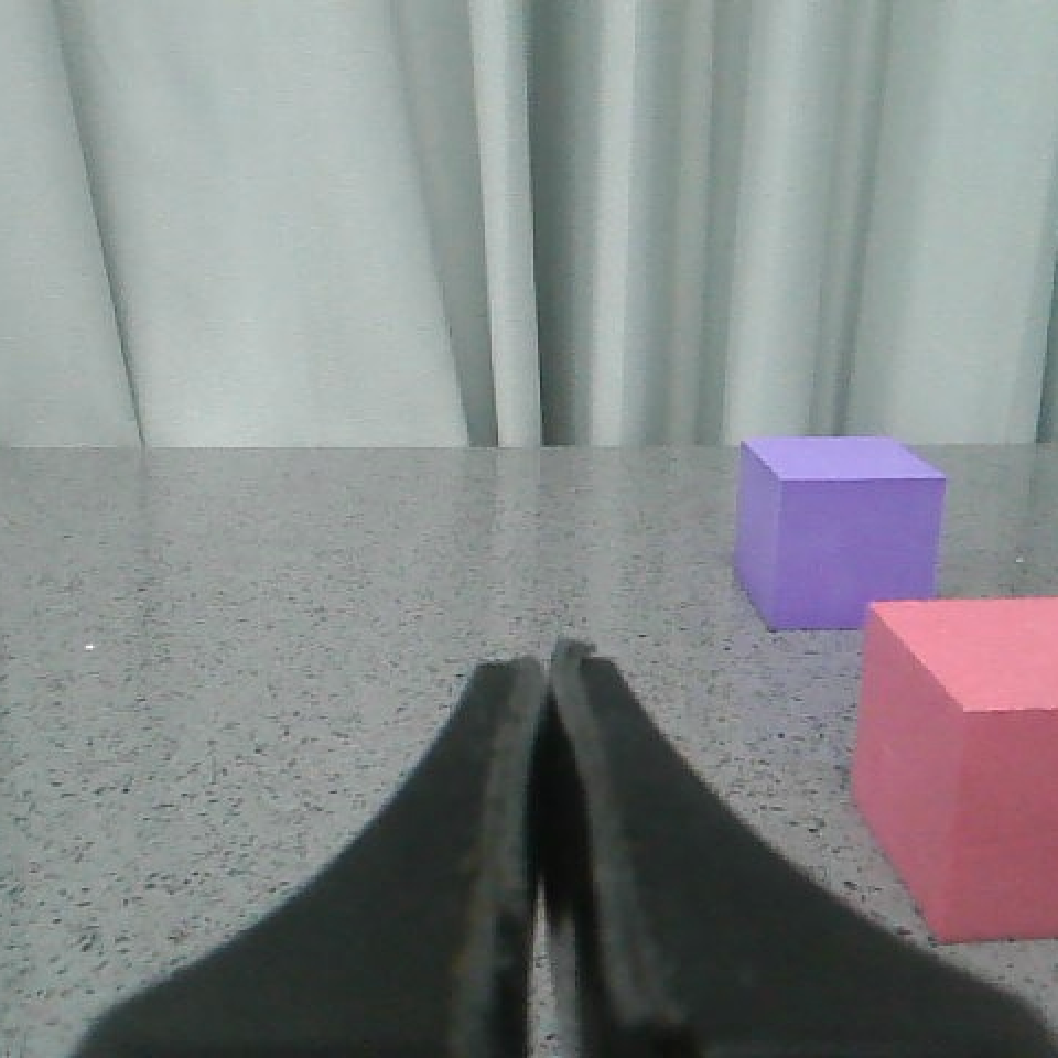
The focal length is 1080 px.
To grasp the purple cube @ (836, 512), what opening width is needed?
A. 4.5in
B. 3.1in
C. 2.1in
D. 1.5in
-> B. 3.1in
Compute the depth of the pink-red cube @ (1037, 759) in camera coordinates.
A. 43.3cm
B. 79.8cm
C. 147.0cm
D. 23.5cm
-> D. 23.5cm
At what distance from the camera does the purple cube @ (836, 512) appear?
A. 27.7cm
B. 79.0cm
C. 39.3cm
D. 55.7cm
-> C. 39.3cm
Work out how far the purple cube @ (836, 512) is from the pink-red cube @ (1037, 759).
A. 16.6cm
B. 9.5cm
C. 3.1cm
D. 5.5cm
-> A. 16.6cm
